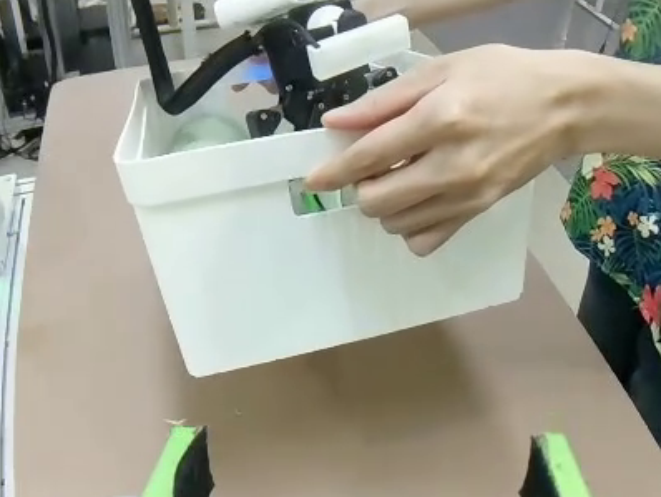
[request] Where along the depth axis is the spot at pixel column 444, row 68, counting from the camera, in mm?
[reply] I'd say 306 mm.
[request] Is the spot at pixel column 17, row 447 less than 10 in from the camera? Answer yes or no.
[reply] No
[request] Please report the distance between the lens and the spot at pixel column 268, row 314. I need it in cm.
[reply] Maybe 41.4 cm.
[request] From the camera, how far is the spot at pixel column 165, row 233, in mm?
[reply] Roughly 365 mm from the viewpoint.
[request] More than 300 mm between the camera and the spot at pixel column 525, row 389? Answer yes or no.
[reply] Yes
